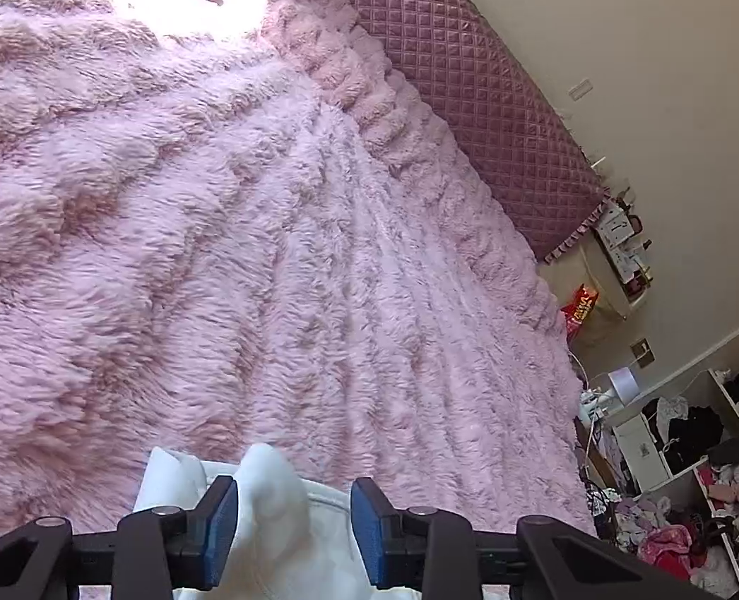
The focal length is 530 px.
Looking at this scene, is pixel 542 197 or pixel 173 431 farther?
pixel 542 197

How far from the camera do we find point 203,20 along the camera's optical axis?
0.735 metres

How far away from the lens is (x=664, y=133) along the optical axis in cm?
186.6

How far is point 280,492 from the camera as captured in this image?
0.718ft

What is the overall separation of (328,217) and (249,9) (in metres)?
0.709

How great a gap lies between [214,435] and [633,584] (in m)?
0.211

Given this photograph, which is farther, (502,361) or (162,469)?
(502,361)

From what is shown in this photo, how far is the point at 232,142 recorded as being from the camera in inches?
19.49

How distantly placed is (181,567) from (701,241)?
2.555 m

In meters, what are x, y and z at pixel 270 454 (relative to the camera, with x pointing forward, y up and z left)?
(0.224, -0.069, 0.043)

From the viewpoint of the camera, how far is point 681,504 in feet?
6.836

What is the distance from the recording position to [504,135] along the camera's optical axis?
164.8 cm

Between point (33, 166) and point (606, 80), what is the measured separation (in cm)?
207.3

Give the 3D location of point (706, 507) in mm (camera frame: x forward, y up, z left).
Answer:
(1948, -879, -1601)

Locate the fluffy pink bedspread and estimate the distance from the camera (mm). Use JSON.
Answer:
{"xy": [50, 210], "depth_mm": 229}

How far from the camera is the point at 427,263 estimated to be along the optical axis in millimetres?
957

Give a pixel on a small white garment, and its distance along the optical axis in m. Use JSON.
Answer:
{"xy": [276, 528], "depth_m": 0.216}

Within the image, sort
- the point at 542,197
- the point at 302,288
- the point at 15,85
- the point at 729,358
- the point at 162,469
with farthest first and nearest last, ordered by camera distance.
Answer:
1. the point at 729,358
2. the point at 542,197
3. the point at 302,288
4. the point at 15,85
5. the point at 162,469

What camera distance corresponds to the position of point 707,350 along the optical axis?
236.8cm
